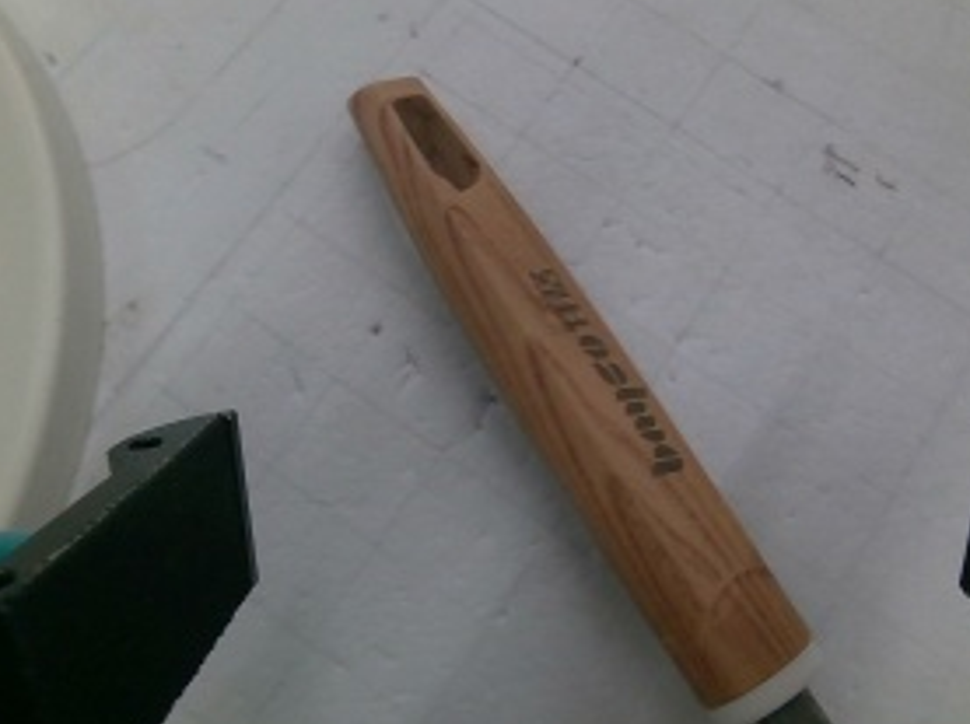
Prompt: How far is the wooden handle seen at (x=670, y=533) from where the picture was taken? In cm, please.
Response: 11.1 centimeters

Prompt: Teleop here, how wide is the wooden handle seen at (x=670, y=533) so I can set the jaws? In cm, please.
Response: 1.9 centimeters

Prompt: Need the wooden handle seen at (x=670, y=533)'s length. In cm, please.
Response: 12.0 centimeters

